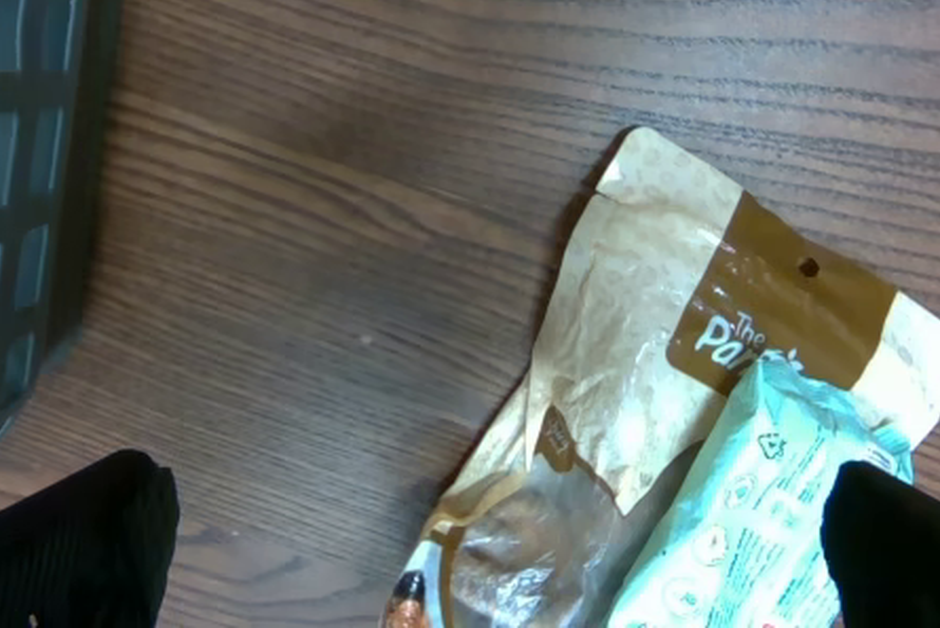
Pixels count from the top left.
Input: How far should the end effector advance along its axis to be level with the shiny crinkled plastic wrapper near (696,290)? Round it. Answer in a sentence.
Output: Moving straight along its axis, the tool tip reaches the level of the shiny crinkled plastic wrapper near (696,290) after 12 cm.
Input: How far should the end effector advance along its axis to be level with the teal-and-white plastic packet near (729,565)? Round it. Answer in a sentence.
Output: Moving straight along its axis, the tool tip reaches the level of the teal-and-white plastic packet near (729,565) after 8 cm.
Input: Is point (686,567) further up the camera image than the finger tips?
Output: No.
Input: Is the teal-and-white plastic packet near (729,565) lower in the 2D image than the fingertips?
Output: Yes.
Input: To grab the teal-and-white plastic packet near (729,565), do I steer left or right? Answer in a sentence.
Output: To center on the teal-and-white plastic packet near (729,565), the arm must translate right.
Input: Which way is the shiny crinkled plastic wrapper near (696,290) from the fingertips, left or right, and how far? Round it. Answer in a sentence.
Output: The sideways correction needed to align the end effector with the shiny crinkled plastic wrapper near (696,290) is 7 cm to the right.
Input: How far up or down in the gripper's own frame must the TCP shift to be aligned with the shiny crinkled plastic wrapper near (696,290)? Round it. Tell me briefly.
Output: Go 4 cm down.
